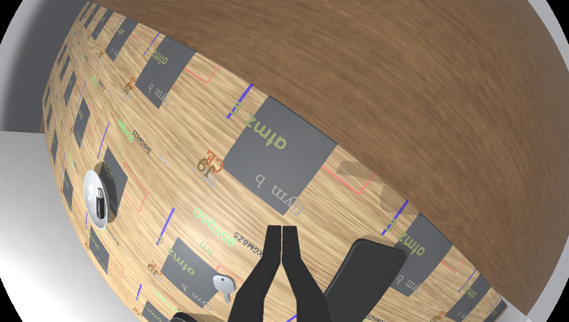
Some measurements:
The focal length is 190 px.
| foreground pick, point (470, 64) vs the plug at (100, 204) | The plug at (100, 204) |
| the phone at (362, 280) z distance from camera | 16.5 centimetres |
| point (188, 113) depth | 19.6 centimetres |
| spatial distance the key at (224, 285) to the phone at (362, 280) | 16.1 centimetres |
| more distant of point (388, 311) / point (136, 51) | Point (136, 51) |
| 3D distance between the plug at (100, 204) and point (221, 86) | 28.5 centimetres |
